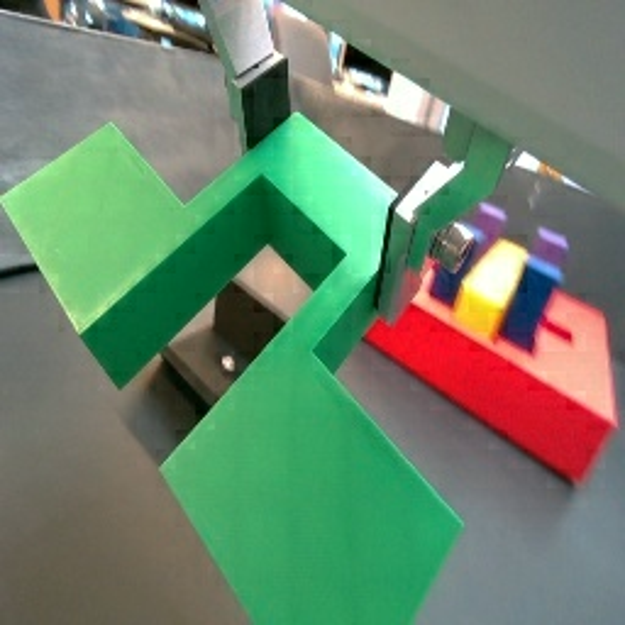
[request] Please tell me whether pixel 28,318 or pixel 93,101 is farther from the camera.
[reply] pixel 93,101
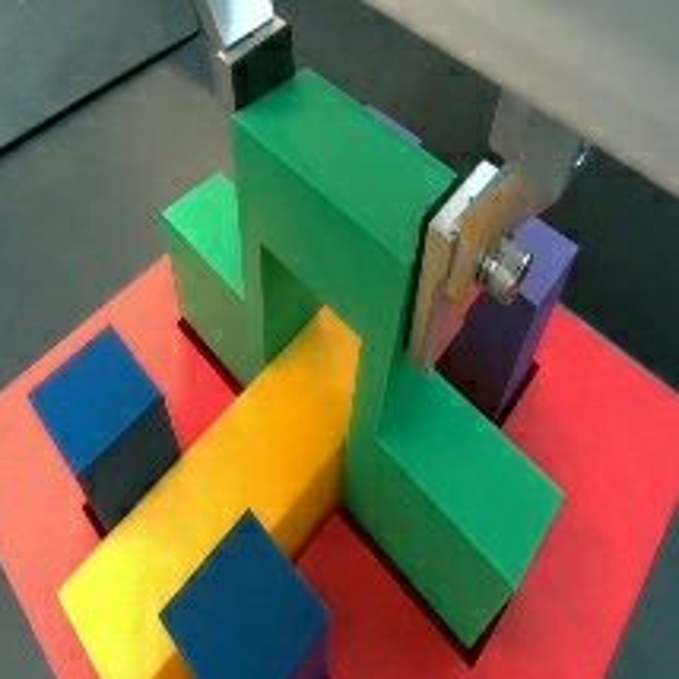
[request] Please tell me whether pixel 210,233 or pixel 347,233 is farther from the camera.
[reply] pixel 210,233
